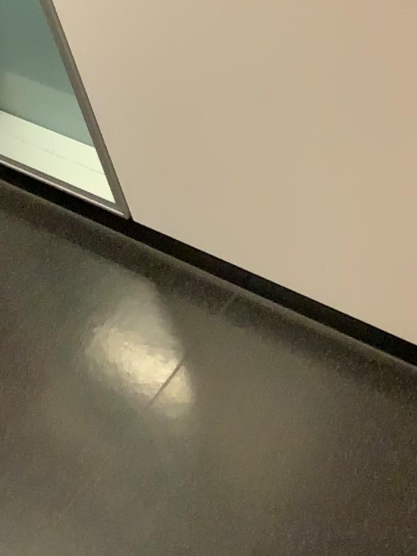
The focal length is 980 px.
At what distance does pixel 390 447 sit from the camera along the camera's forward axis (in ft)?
4.36

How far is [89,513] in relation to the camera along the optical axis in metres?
1.35

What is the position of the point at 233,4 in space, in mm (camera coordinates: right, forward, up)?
(26, 1025, 293)

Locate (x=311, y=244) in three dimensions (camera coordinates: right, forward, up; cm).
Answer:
(14, 129, 4)

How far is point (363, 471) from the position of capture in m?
1.32

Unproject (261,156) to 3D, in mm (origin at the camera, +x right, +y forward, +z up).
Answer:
(66, 1208, 150)

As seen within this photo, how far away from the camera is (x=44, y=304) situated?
1.60 m

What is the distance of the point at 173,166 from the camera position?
4.44 feet

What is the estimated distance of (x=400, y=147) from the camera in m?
1.03

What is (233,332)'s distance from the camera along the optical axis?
1488 mm

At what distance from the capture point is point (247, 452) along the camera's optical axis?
4.49 feet

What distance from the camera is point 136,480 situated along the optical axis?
54.0 inches
